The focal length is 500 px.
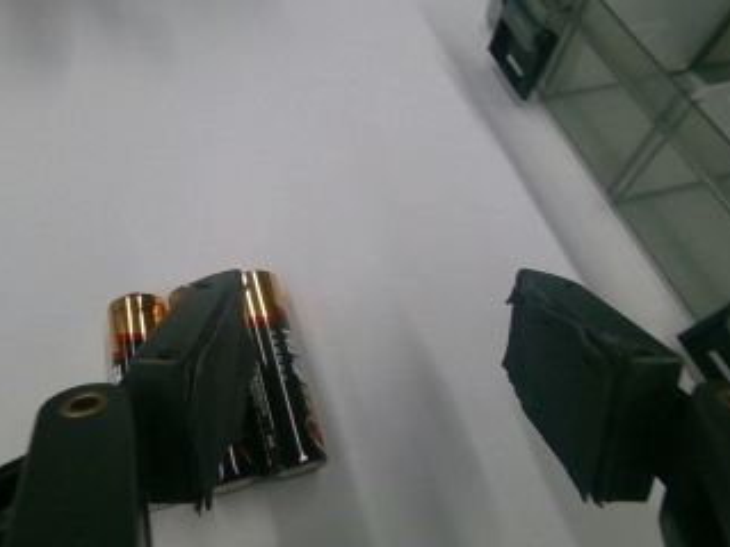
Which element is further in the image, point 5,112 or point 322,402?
point 5,112

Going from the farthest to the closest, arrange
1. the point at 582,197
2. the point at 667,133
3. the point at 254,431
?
the point at 582,197 > the point at 667,133 > the point at 254,431

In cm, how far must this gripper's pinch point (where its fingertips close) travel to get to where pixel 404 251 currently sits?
3.8

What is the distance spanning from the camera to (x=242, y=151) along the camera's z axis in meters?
0.162

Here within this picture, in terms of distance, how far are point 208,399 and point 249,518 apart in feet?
0.179

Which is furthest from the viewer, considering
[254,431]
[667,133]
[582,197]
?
[582,197]

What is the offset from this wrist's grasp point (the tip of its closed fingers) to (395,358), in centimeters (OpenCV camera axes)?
(0.6, 1.6, 1.8)

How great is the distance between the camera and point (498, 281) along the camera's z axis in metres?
0.144

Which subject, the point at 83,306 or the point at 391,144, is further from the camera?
the point at 391,144

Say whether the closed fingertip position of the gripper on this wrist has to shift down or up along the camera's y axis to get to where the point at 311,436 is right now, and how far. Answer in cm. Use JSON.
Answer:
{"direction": "down", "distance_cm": 2.9}

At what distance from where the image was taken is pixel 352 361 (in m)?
0.129

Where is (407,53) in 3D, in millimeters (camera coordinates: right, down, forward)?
(16, -85, 192)

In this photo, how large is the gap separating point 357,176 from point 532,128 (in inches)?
2.57

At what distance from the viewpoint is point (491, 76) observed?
0.188 m

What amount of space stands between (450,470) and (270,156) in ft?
0.357

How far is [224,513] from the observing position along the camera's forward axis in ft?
0.359

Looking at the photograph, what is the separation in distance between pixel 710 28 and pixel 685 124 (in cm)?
8.2

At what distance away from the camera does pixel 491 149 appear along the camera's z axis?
0.169 m

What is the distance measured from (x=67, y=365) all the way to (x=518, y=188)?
14.1 centimetres

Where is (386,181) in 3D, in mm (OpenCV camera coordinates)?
(7, -30, 160)

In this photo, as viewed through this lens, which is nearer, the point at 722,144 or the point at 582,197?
the point at 722,144

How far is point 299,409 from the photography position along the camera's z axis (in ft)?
0.362

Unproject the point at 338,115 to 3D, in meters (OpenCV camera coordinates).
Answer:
(-0.009, -0.055, 0.173)

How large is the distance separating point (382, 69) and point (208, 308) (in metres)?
0.140

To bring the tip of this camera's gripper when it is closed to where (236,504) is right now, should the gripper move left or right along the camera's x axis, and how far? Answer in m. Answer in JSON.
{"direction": "left", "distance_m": 0.031}

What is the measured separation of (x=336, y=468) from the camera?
0.382 ft

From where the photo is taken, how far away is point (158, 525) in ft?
0.334
